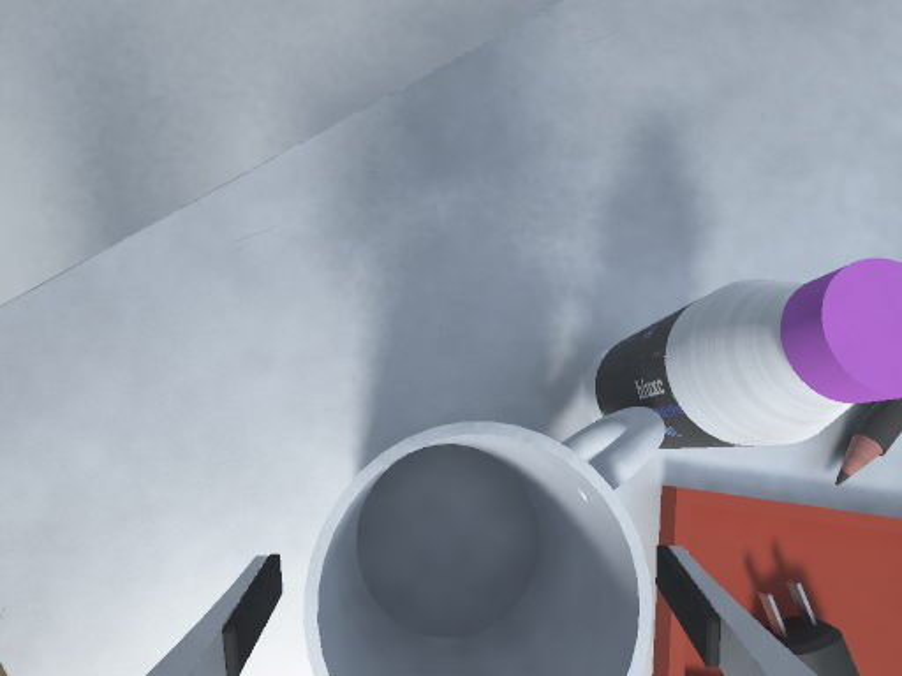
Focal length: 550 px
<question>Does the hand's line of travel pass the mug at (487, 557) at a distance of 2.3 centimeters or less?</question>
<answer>no</answer>
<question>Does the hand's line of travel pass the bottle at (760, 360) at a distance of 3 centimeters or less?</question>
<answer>no</answer>
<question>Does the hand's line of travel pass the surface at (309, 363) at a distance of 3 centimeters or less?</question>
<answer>no</answer>
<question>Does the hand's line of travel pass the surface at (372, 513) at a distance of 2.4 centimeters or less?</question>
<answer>no</answer>
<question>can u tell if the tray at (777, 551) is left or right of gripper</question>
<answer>I'd say right.</answer>
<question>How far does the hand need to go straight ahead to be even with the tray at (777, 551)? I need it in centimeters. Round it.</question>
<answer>Approximately 11 centimeters.</answer>
